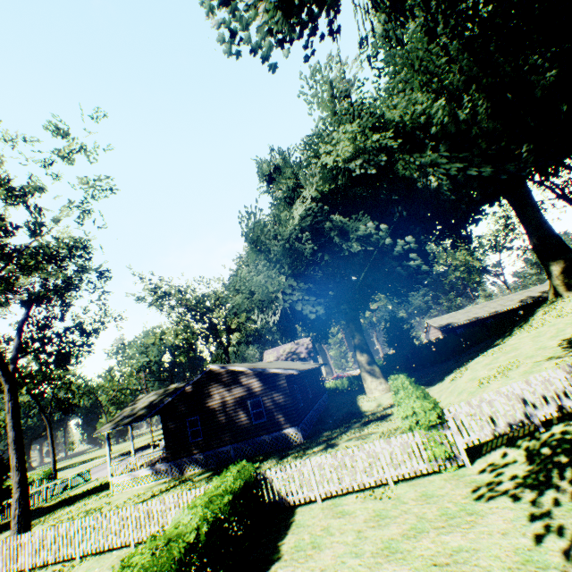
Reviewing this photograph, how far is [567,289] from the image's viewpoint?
71.0ft

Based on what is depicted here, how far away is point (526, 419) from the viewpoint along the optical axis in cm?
907

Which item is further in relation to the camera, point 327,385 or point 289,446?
point 327,385

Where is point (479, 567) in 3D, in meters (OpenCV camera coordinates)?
(3.63, 5.28, 5.36)

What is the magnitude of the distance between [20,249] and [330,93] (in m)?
22.8

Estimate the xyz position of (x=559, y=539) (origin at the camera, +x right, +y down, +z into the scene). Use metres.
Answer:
(5.21, 4.82, 5.44)

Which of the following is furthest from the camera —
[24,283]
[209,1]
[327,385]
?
[327,385]

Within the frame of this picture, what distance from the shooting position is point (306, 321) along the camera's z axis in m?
30.0

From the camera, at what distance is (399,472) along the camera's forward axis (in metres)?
9.52

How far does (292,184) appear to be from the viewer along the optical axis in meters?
26.4

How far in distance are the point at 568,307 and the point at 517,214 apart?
27.6 feet

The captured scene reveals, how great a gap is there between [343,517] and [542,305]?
81.5 feet

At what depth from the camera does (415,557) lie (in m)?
6.11

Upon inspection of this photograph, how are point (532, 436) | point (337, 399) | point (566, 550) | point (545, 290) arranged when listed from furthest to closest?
point (545, 290) > point (337, 399) > point (532, 436) > point (566, 550)

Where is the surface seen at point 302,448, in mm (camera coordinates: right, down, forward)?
(1028, 10085, 17781)

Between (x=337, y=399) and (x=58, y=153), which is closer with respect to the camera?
(x=58, y=153)

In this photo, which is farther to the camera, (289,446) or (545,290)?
(545,290)

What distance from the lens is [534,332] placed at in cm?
1919

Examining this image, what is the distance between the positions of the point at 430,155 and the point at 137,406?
31.7 metres

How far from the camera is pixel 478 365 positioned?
17703mm

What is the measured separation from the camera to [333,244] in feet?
67.2

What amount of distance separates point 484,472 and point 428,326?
53600 mm

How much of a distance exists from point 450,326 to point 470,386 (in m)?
37.9
